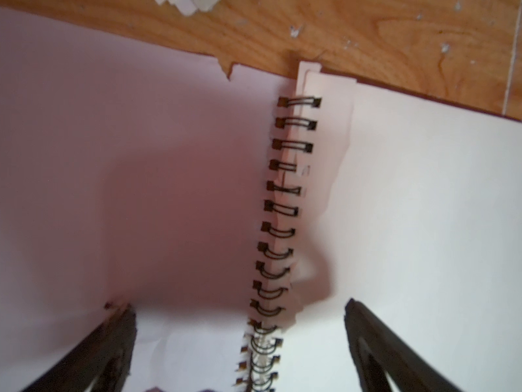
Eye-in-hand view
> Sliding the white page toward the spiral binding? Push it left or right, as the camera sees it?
Right.
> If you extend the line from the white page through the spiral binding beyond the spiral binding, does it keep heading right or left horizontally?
Right.
